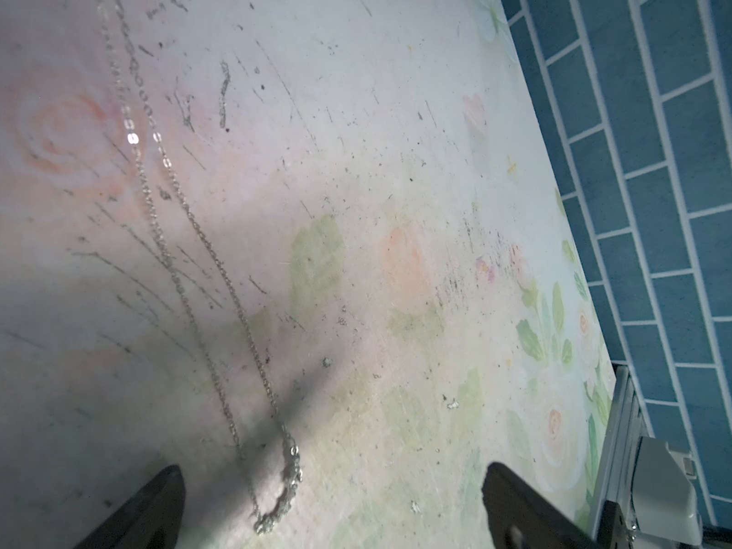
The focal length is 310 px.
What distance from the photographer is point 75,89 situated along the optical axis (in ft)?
0.287

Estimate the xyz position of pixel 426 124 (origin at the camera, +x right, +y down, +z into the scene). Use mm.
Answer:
(39, -95, 222)

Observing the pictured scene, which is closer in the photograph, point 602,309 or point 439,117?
point 439,117

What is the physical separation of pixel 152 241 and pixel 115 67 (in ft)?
0.179

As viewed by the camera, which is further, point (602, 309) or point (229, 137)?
point (602, 309)

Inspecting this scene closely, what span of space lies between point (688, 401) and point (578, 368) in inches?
9.58

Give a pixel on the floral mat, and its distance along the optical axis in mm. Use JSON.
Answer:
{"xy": [379, 142], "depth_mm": 184}

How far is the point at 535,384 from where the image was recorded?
27.5 cm

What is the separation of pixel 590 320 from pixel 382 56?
38.2 cm

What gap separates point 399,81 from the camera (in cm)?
20.7

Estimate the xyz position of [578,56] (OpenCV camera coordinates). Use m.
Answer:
(0.235, -0.229, 0.392)

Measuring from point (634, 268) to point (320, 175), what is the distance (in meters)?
0.466

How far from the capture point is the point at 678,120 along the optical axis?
14.47 inches

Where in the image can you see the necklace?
(293, 463)

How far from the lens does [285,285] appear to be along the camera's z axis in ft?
0.413

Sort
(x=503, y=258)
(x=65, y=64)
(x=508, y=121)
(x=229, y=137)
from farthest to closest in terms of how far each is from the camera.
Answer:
(x=508, y=121) → (x=503, y=258) → (x=229, y=137) → (x=65, y=64)

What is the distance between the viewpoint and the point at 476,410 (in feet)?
0.683

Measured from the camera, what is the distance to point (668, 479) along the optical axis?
39.8cm

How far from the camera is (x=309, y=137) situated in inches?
5.82
